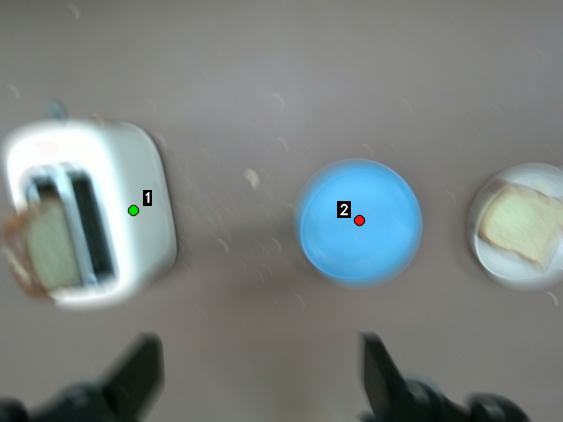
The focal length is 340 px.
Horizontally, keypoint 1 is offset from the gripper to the left.
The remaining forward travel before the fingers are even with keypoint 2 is 0.410 meters.
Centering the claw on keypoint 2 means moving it 0.135 meters to the right and 0.016 meters up.
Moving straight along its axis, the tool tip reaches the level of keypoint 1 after 0.263 meters.
